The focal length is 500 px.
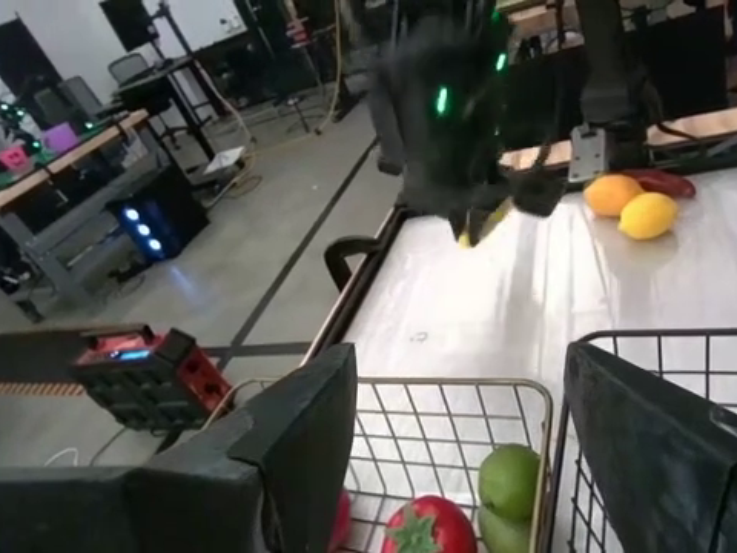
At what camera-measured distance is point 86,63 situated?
4577 millimetres

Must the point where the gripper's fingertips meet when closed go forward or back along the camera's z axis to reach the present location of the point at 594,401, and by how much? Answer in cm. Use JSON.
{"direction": "back", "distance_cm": 2.1}

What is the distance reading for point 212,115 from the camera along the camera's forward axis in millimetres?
5658

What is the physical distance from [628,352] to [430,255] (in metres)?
0.337

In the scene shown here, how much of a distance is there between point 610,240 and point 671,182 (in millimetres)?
112

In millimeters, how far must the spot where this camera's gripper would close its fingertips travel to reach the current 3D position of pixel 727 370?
419

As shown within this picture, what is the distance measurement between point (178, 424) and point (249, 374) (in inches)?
13.13

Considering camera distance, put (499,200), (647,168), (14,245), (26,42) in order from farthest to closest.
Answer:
(26,42)
(14,245)
(647,168)
(499,200)

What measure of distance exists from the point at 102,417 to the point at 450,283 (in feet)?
7.381

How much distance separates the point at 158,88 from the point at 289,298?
2.491 meters

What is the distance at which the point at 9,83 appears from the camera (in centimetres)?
388.2

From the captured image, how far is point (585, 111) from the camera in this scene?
65.5 centimetres

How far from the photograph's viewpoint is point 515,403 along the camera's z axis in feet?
1.545

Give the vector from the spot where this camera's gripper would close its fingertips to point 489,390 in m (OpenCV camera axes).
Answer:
(0.103, 0.096, 0.387)

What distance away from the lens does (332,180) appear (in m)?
3.652

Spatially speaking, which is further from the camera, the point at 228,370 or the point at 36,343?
the point at 36,343

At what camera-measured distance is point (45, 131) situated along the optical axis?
362.5 centimetres

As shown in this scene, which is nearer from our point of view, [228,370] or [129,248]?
[228,370]

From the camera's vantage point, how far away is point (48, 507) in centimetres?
3.7

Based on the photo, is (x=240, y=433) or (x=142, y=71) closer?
(x=240, y=433)

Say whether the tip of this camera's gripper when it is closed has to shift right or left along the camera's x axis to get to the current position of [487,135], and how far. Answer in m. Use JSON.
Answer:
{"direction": "right", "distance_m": 0.076}

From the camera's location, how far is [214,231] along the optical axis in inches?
146.71

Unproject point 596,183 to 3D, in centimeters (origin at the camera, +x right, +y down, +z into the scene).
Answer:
(30.5, -12.4, 63.9)

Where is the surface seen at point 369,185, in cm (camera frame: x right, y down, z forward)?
(1.3, -60.5, 332.0)

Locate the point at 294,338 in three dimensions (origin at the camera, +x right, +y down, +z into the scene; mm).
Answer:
(-326, 279, 2263)

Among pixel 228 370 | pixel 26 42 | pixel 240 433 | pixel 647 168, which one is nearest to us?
pixel 240 433

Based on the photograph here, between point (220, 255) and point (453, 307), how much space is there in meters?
2.915
